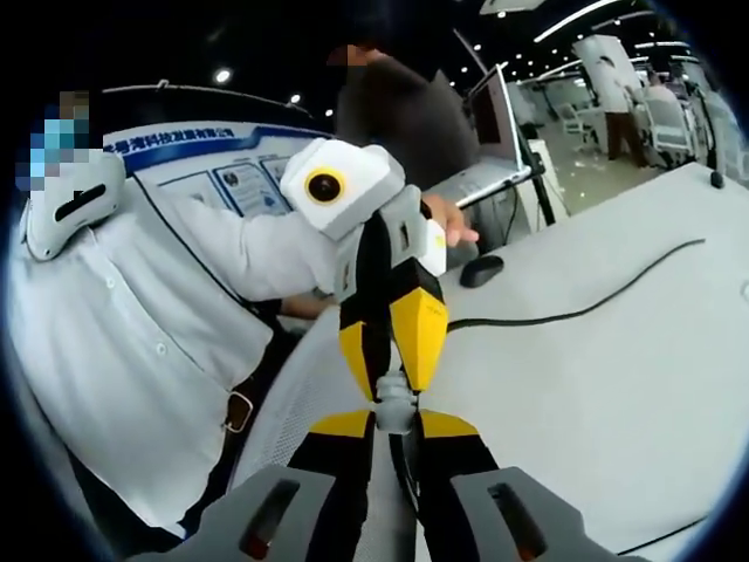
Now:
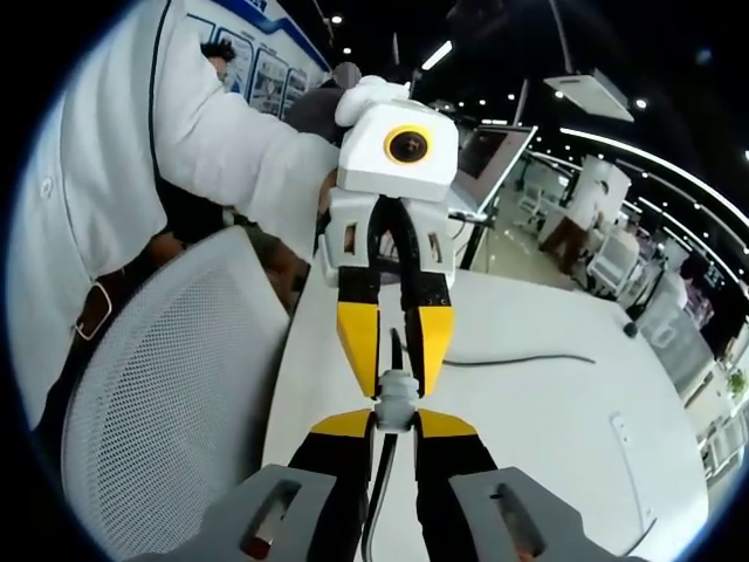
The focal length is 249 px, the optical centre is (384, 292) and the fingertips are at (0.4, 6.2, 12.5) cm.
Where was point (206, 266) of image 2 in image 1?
[319, 346]
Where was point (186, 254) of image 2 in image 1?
[300, 344]
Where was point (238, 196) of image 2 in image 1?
[309, 281]
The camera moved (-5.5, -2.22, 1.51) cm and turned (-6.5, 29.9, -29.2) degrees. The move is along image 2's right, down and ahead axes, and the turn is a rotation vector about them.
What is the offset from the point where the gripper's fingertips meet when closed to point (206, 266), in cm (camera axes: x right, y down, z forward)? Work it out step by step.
In image 1: (319, 346)
Lens distortion: too large to triangulate
Depth by eye ≈ 21.8 cm
Right of the camera ≈ -19.3 cm
Down from the camera ≈ -2.8 cm
Offset = (right, down, depth) - fingertips = (-19.3, -2.8, 21.8) - (0.4, 6.2, 12.5) = (-19.7, -9.0, 9.3) cm
Would the fingertips close on that exact spot? no
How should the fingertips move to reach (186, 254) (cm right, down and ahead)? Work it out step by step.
In image 1: (300, 344)
Lens distortion: too large to triangulate
Depth by eye ≈ 19.3 cm
Right of the camera ≈ -20.3 cm
Down from the camera ≈ -3.8 cm
Offset = (right, down, depth) - fingertips = (-20.3, -3.8, 19.3) - (0.4, 6.2, 12.5) = (-20.7, -10.0, 6.8) cm
Would the fingertips close on that exact spot? no
